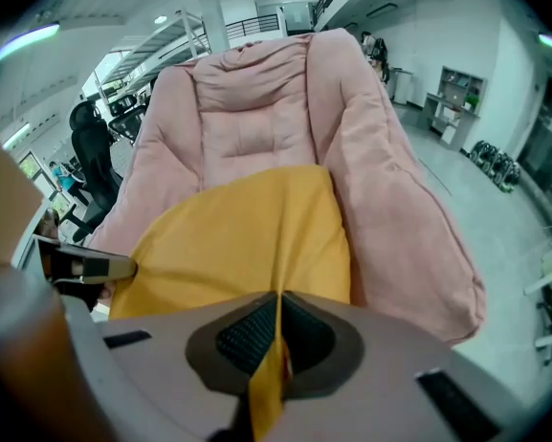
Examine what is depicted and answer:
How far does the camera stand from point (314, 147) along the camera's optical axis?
0.355 metres

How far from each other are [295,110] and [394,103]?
11.023 ft

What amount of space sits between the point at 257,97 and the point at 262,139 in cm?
12.6

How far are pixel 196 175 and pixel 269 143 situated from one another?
0.239 metres

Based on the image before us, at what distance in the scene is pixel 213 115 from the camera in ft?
1.196

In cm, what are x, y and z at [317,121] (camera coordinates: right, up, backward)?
(10.2, 25.3, -31.3)

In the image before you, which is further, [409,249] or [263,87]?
[263,87]

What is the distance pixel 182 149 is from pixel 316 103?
385 millimetres

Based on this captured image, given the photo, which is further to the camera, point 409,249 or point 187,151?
point 187,151

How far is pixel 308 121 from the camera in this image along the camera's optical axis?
336 mm

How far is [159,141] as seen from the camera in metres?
0.306

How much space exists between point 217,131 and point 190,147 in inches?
3.66

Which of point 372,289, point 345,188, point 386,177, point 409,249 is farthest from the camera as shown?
point 345,188

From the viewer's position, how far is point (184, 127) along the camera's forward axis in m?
0.341

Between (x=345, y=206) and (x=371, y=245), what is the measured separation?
0.225ft

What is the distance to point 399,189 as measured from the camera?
131 millimetres

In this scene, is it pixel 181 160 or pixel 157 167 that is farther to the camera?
pixel 181 160

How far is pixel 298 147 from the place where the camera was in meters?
0.361

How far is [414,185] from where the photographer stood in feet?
0.406

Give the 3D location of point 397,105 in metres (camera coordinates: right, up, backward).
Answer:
(2.277, 2.193, -1.764)

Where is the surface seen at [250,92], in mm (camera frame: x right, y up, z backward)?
(-76, 362, -324)

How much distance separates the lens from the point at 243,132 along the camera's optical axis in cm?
37.8

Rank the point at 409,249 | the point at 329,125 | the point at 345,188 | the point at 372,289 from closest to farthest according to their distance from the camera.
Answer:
the point at 409,249
the point at 372,289
the point at 345,188
the point at 329,125
